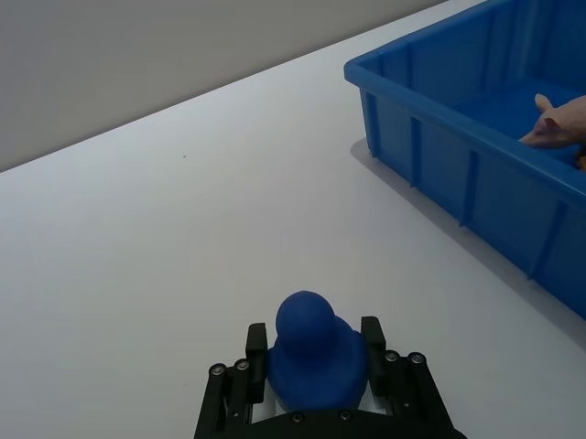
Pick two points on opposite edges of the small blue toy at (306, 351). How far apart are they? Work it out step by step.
True size ≈ 4.4 cm
Edge pixels: (268, 351), (366, 351)
Size in pixels = 366 - 268 = 98 px
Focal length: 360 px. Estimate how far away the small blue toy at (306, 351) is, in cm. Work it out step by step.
Distance = focal length · true size / size in pixels = 360 · 4.4 / 98 = 16.2 cm
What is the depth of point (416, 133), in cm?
20.9
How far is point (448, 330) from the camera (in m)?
0.173
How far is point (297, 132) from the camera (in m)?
0.327
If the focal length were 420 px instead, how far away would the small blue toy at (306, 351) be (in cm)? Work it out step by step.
Distance = focal length · true size / size in pixels = 420 · 4.4 / 98 = 18.9 cm
